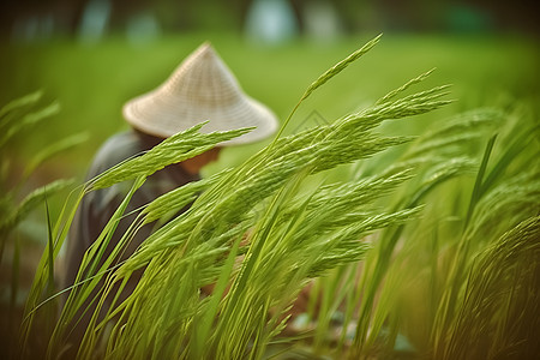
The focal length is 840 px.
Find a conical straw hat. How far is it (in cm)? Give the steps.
Pixel: (201, 102)
Edge pixels: (129, 101), (273, 113)
Size in pixels = √((273 - 129)² + (113 - 101)²) = 144 px
Actual size ≈ 37.6 cm
Depth = focal length × actual size / size in pixels = 840 × 37.6 / 144 = 219.3 cm
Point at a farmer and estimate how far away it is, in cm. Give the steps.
Pixel: (149, 130)
Edge pixels: (63, 283), (231, 72)
Size in pixels = √((231 - 63)² + (283 - 72)²) = 270 px
Actual size ≈ 70.3 cm
Depth = focal length × actual size / size in pixels = 840 × 70.3 / 270 = 218.7 cm
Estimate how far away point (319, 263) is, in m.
1.887
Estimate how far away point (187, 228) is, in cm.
185.4
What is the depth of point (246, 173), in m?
1.862
